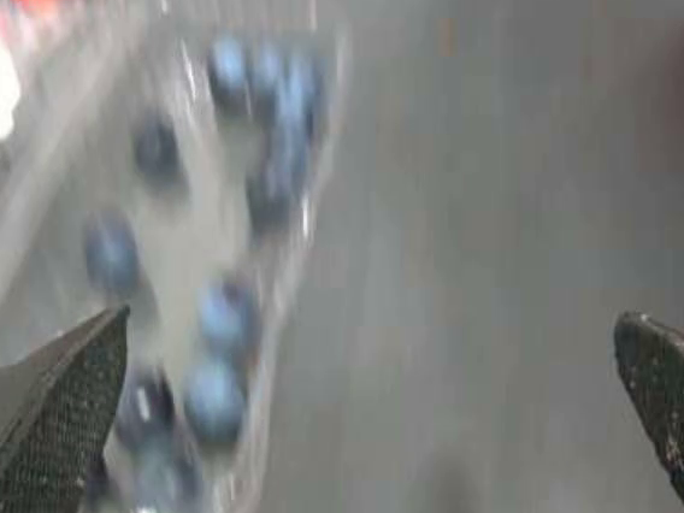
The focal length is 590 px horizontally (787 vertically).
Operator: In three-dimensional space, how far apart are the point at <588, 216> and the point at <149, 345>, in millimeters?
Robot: 194
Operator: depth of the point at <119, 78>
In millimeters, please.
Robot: 333
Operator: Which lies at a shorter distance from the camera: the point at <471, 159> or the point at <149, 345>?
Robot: point at <149, 345>
